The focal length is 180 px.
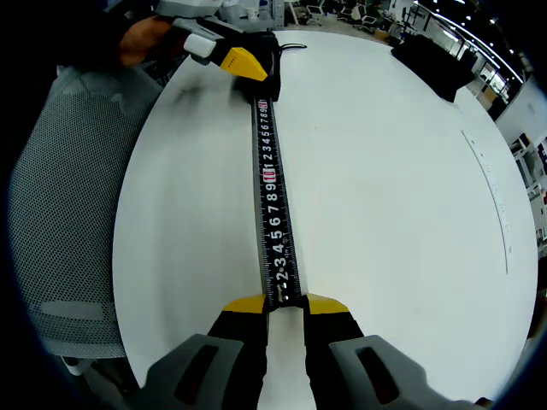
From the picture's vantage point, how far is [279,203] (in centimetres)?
13.5

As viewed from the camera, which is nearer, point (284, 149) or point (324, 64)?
point (284, 149)

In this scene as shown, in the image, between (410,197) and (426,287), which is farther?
(410,197)

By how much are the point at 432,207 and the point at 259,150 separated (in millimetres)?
190

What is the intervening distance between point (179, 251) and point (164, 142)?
5.53 inches

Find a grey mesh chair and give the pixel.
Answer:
[69, 214]

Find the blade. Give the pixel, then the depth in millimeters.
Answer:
(269, 179), 142 millimeters

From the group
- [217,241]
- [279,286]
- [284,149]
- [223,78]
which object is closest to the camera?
[279,286]

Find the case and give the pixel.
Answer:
(257, 51)

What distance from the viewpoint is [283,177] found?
0.146 m

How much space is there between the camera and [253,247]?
0.454 feet

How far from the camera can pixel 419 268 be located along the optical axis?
0.418 ft

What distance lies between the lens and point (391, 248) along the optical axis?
13.6 cm

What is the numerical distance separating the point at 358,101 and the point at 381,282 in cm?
22.3

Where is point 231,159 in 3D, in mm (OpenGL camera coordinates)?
(-48, 49, -167)

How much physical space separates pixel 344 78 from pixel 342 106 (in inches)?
3.50

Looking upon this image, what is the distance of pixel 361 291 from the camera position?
0.409 ft

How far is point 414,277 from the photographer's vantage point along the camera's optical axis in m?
0.125

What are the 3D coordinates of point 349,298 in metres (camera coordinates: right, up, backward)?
(0.054, -0.070, -0.123)

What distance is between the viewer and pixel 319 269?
132mm
